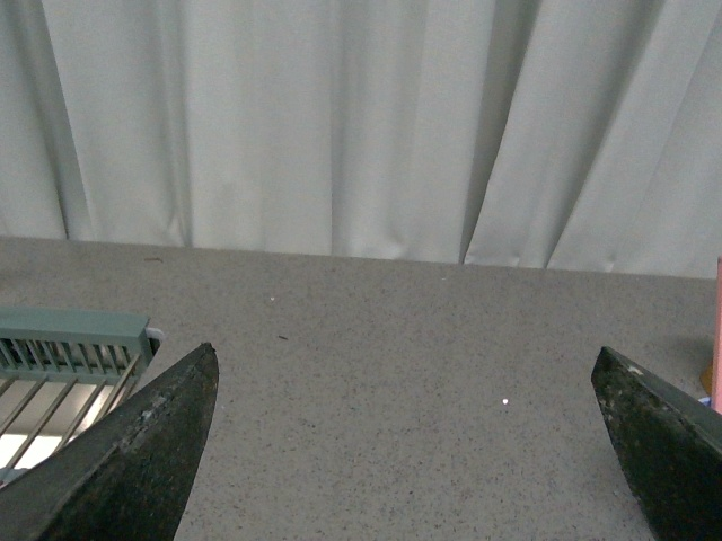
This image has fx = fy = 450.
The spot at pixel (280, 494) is 0.0 centimeters above the table.
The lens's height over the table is 34.7 centimeters.
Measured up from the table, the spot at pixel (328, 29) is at 29.5 centimeters.
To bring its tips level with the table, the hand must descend 27.5 centimeters.
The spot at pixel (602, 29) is 31.6 centimeters above the table.
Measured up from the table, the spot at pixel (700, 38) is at 31.5 centimeters.
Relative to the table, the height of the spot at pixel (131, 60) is 24.9 centimeters.
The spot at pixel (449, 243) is 3.7 centimeters above the table.
